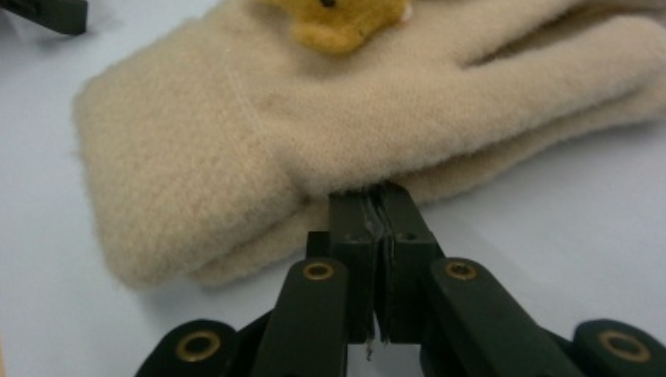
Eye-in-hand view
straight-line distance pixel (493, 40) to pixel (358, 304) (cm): 8
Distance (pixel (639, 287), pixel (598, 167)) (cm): 4
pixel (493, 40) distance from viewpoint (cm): 10
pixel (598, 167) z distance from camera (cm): 11
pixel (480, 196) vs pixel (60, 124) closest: pixel (480, 196)
